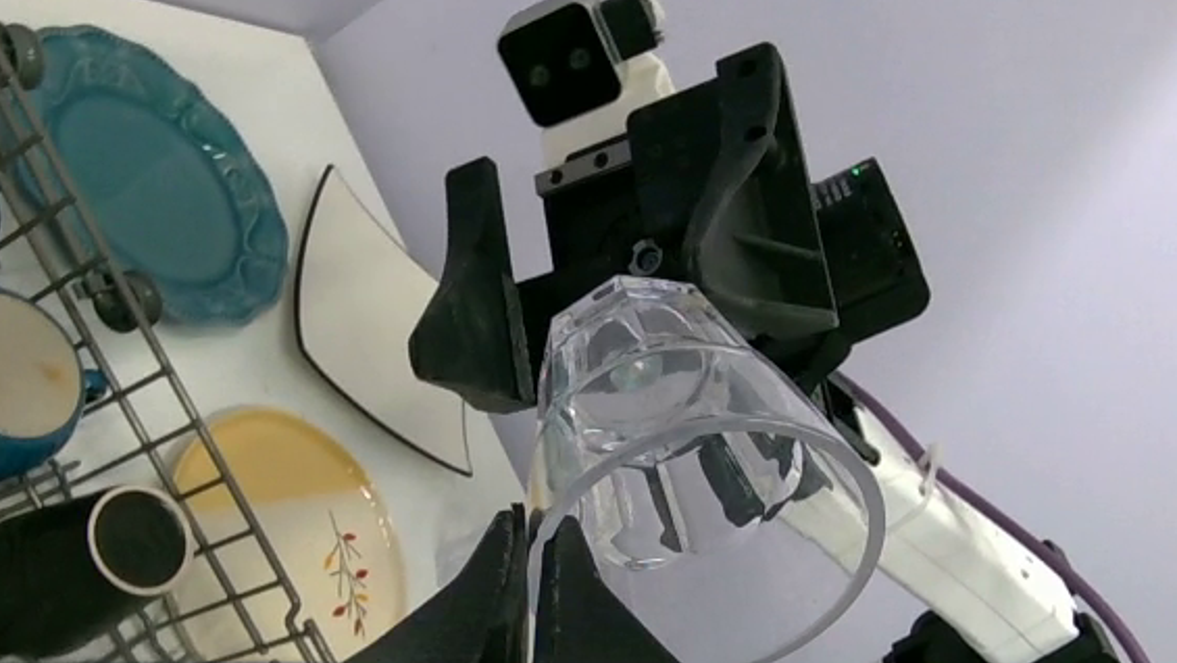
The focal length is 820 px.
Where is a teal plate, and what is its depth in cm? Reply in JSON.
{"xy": [182, 199], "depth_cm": 55.3}
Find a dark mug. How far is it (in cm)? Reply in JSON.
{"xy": [57, 574], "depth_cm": 32.8}
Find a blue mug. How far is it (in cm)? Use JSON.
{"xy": [1, 384], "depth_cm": 32.8}
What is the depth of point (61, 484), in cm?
40.5
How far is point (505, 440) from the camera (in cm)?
90.1
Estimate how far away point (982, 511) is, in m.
0.470
